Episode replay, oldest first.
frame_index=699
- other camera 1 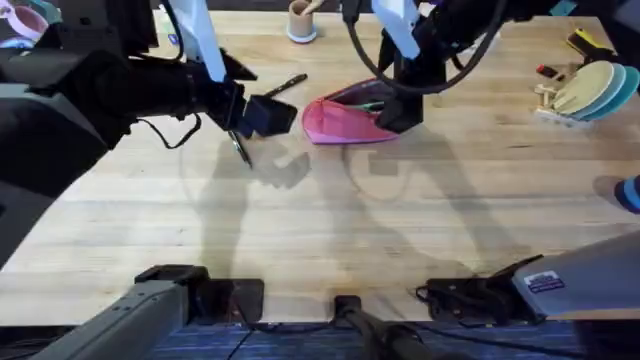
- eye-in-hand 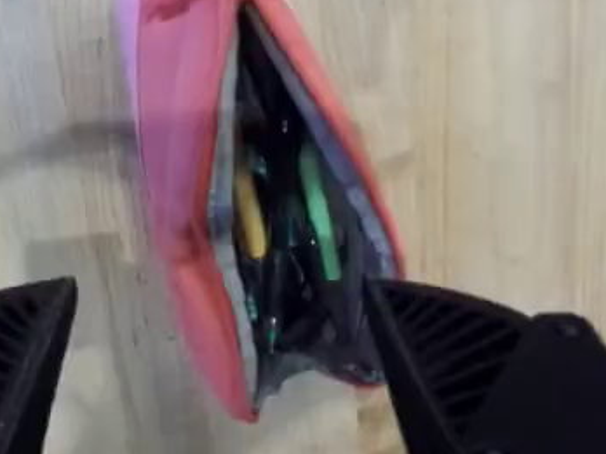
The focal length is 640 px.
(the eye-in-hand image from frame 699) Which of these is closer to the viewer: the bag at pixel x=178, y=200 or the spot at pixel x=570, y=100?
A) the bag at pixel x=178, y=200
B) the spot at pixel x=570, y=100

A)

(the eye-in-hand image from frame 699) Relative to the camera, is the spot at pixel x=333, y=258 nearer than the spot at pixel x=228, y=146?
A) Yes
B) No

B)

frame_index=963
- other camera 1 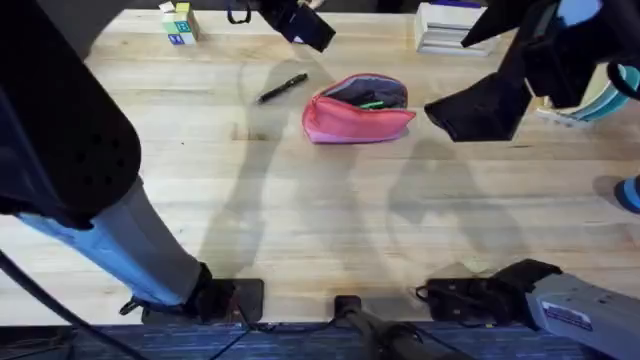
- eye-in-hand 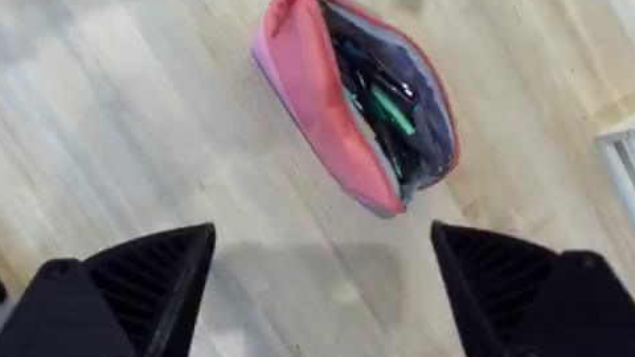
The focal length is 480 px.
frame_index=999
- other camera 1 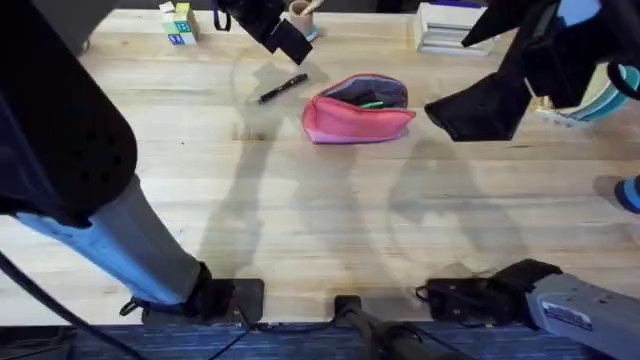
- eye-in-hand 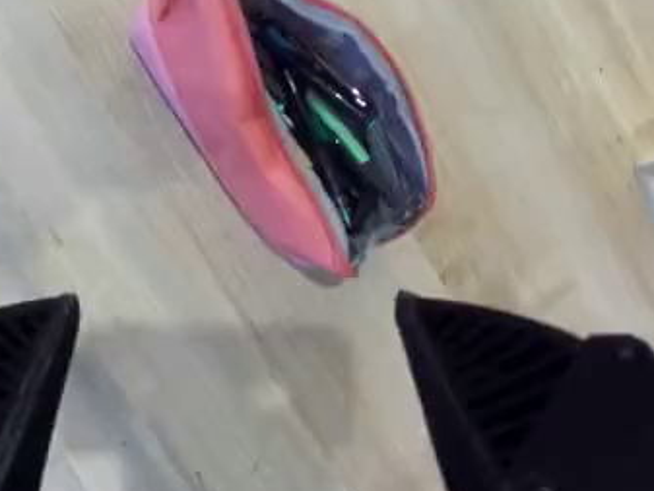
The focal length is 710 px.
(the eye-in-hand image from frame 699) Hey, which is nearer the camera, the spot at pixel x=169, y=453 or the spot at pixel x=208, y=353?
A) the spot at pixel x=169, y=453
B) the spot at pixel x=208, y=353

B)

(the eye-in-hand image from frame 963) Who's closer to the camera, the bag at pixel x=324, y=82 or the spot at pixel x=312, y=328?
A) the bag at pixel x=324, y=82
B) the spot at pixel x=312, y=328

A)

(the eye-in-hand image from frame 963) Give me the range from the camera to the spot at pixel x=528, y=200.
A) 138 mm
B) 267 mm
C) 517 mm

C)

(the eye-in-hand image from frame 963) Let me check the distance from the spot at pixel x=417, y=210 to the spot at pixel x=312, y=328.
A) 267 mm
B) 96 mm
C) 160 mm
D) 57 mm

C)

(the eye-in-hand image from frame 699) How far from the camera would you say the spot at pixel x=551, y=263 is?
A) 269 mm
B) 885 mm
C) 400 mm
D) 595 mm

C)

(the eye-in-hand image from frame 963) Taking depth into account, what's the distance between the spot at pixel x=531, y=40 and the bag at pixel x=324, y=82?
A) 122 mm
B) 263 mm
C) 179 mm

B)

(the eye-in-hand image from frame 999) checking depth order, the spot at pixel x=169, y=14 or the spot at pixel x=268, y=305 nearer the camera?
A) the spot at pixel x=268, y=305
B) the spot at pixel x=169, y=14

B)

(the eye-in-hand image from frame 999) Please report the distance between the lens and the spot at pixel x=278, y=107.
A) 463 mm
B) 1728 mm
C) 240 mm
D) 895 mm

A)

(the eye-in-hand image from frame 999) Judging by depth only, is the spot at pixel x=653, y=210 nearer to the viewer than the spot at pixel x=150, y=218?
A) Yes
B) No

B)

